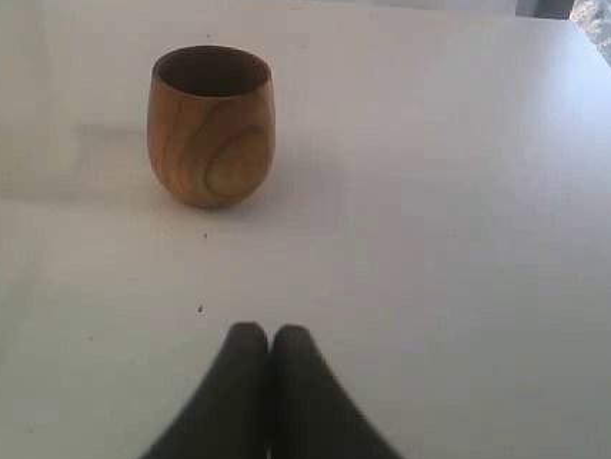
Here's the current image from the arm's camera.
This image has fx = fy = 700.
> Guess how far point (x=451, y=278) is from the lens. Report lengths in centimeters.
39.8
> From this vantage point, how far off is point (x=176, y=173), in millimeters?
400
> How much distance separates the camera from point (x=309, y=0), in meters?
0.733
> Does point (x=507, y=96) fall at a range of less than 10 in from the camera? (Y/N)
N.
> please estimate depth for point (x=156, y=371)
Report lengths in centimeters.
32.5
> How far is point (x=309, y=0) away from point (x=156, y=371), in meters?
0.514
